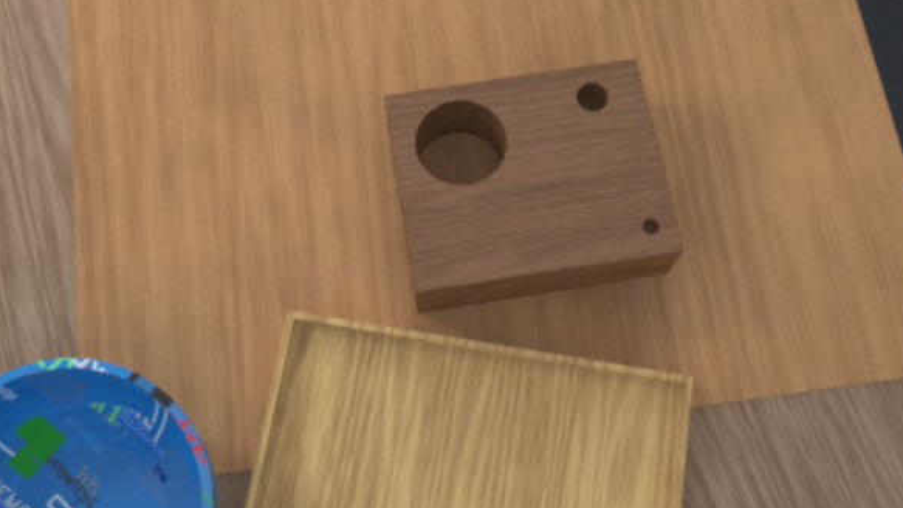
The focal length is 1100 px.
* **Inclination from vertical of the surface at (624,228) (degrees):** 90°
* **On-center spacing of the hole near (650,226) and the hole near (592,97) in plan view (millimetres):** 66 millimetres
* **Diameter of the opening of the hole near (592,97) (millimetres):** 15 millimetres
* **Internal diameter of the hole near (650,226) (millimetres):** 7 millimetres
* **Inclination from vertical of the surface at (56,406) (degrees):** 38°
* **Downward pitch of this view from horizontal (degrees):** 73°
